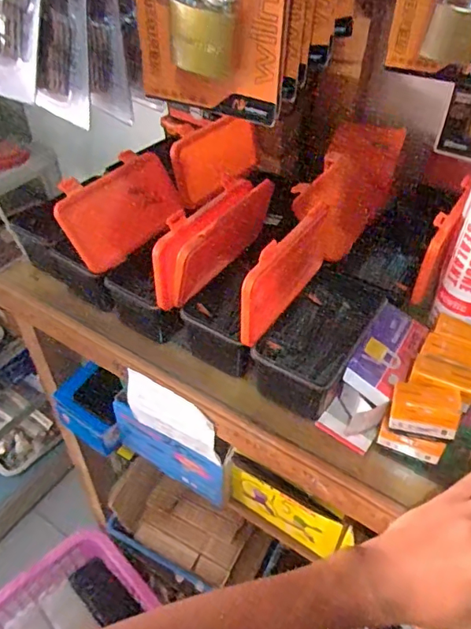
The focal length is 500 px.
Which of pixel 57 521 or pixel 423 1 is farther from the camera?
pixel 57 521

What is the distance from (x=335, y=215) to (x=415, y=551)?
326 millimetres

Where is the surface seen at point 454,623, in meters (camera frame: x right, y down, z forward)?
(0.144, 0.204, 0.333)

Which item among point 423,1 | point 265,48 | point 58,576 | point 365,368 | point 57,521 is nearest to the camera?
point 265,48

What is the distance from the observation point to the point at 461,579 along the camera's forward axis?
1.076ft

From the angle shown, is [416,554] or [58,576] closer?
[416,554]

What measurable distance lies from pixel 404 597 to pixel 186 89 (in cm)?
34.7

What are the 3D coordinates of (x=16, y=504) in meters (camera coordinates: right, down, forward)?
(-0.660, 0.575, 1.520)

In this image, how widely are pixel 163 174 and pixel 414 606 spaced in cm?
47.2

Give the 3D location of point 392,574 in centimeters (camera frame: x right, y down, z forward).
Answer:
(11.1, 18.3, 35.5)

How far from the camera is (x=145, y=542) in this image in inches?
33.94

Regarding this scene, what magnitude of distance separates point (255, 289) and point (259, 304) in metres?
0.022

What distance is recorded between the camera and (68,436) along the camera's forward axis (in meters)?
0.779

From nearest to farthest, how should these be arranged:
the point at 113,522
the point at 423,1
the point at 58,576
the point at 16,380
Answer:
the point at 423,1, the point at 113,522, the point at 58,576, the point at 16,380

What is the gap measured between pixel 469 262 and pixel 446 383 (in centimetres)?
10.4

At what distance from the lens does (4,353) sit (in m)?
1.285

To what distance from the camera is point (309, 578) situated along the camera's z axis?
0.368 meters

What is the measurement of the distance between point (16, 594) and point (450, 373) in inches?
34.65

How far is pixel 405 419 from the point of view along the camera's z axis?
40.8 centimetres

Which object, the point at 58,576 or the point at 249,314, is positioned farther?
the point at 58,576

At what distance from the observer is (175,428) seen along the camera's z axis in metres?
0.536

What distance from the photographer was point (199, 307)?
19.41 inches

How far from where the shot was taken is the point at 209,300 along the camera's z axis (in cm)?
50.3
